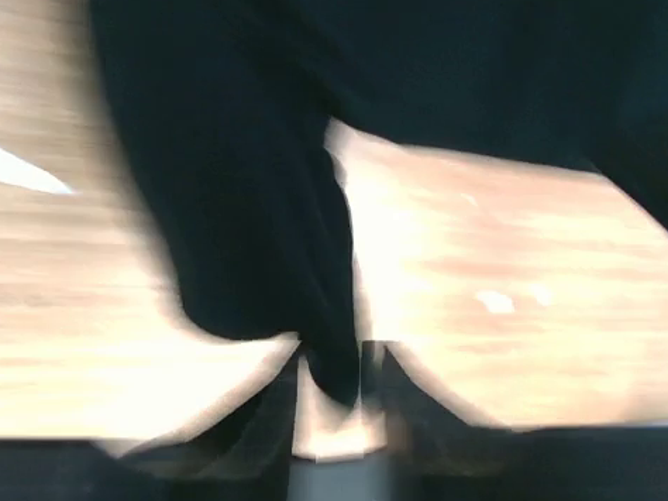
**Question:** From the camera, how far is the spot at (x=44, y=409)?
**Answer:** The camera is 23.4 centimetres from the spot at (x=44, y=409).

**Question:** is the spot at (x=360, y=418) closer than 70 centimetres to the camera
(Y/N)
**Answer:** Y

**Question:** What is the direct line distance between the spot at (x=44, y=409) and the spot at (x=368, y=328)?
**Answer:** Looks like 14.7 centimetres.

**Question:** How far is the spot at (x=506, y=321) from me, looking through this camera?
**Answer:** Looks like 29.5 centimetres.

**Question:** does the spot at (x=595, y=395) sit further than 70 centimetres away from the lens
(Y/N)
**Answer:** N

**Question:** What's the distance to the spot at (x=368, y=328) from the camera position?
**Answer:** 26.9 centimetres, roughly.

